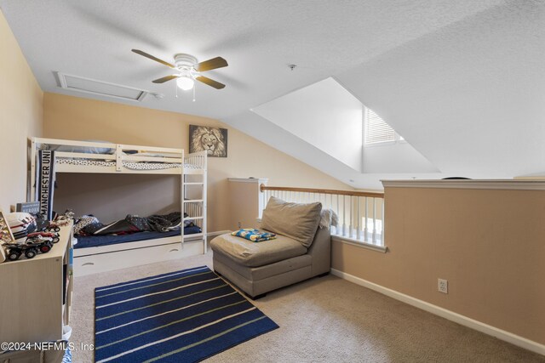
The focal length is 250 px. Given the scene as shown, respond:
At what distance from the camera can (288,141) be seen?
4.93 meters

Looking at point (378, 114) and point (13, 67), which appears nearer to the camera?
point (13, 67)

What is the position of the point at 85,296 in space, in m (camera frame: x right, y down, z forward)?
(-1.85, 1.14, 2.47)

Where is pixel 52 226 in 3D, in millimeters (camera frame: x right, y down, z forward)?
(-1784, 366, 2021)

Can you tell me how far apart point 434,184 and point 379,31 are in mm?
1373

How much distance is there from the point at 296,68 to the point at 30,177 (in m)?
3.20

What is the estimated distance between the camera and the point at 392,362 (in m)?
1.60

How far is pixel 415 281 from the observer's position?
2.29 meters

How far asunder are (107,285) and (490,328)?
11.6ft

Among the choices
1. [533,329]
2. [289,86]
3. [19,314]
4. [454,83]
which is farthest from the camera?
[289,86]

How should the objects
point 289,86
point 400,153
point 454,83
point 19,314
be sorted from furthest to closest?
point 400,153 > point 289,86 > point 454,83 > point 19,314

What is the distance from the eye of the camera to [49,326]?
127 cm

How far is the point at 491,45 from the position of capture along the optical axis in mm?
2064

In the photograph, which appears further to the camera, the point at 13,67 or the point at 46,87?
the point at 46,87

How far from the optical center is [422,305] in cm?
223

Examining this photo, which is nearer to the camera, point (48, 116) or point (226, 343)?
point (226, 343)

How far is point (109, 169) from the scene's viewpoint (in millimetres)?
3145

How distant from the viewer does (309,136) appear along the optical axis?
464 cm

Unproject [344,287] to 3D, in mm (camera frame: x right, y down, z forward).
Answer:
(770, 1138, 2668)

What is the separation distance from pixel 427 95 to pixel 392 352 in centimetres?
261

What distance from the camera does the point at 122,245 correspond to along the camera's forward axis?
3227 mm

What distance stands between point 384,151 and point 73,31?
15.7 ft

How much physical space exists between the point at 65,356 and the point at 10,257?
56cm
